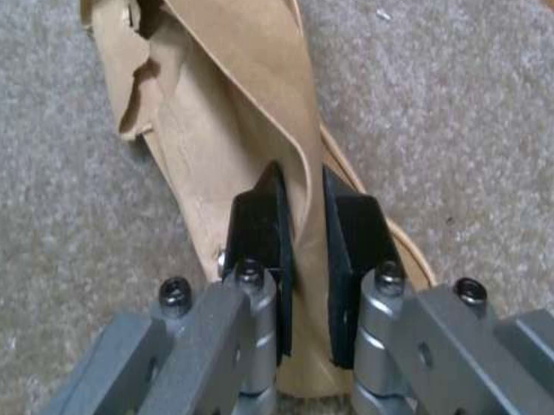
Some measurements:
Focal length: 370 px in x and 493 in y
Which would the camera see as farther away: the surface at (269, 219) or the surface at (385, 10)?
the surface at (385, 10)
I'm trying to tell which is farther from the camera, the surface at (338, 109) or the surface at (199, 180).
the surface at (338, 109)
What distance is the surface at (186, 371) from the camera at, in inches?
about 2.5 in
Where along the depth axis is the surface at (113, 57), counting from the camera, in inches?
about 7.1 in
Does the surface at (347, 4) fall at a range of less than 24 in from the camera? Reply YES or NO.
YES
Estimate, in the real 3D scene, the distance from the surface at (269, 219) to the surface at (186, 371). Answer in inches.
about 1.9 in
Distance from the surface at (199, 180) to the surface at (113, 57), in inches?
about 2.7 in
